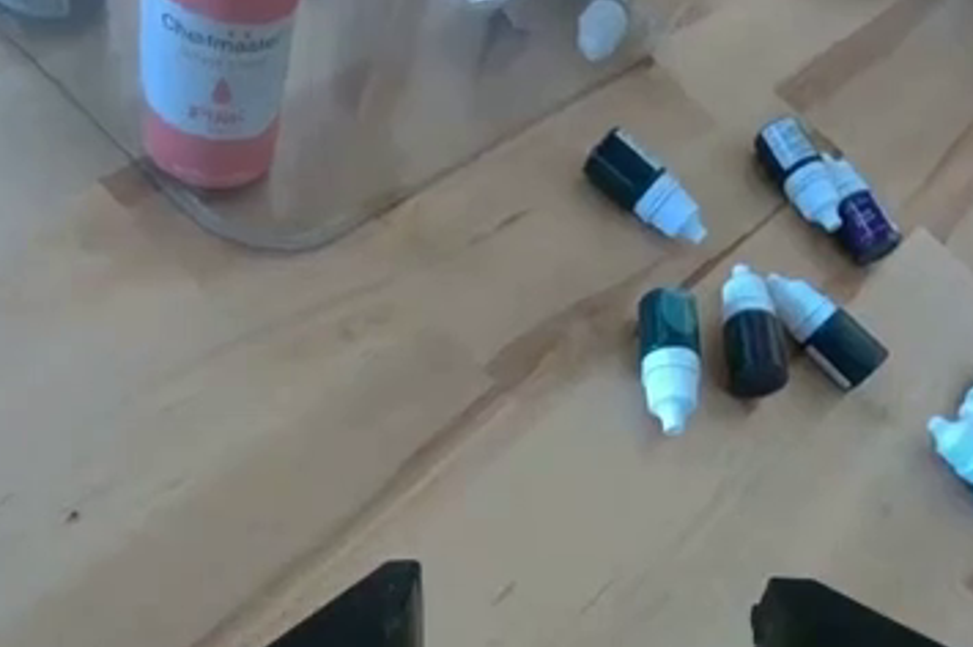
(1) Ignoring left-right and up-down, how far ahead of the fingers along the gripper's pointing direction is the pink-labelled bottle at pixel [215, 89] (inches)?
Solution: 5.6 in.
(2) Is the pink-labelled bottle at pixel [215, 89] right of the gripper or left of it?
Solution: Left.
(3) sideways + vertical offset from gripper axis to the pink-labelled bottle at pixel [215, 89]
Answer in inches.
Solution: Left 3.4 in, up 2.5 in.
